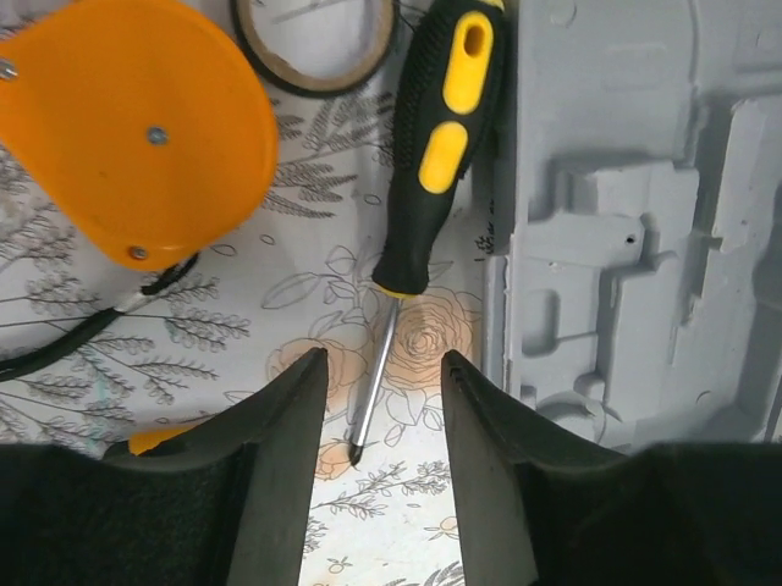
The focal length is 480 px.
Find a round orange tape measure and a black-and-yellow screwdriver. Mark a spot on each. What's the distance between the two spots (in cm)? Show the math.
Round orange tape measure: pixel (124, 122), depth ~ 10.8 cm
Black-and-yellow screwdriver: pixel (442, 160), depth ~ 12.5 cm
Difference in the image plane ~ 7.5 cm
Depth difference = 12.5 - 10.8 = 1.7 cm
Distance = sqrt(difference in the image plane**2 + depth difference**2) = sqrt(7.5**2 + 1.7**2) = 7.7 cm
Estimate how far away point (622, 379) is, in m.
0.174
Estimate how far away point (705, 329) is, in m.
0.186
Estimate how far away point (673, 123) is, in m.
0.153
